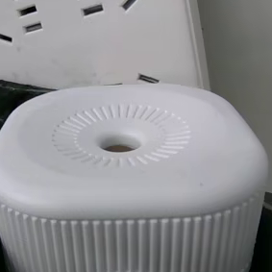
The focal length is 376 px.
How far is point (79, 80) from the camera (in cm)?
14.2
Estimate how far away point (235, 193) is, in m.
0.063
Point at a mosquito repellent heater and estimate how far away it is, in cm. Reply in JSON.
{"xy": [126, 205], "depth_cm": 6.1}
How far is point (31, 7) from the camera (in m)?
0.137
